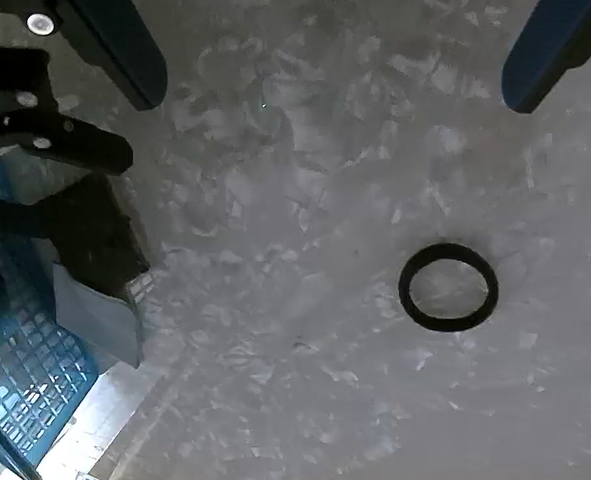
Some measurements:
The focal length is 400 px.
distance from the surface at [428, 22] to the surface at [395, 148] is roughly 0.053 metres
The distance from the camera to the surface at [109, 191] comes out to 0.212 metres.
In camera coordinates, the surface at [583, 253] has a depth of 0.141 metres.
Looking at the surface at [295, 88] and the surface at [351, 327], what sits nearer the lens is the surface at [295, 88].
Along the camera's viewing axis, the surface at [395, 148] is 0.153 metres out.
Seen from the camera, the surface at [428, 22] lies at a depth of 0.128 metres.
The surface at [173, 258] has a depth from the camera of 0.219 metres.
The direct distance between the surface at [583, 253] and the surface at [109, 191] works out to 0.247 metres.
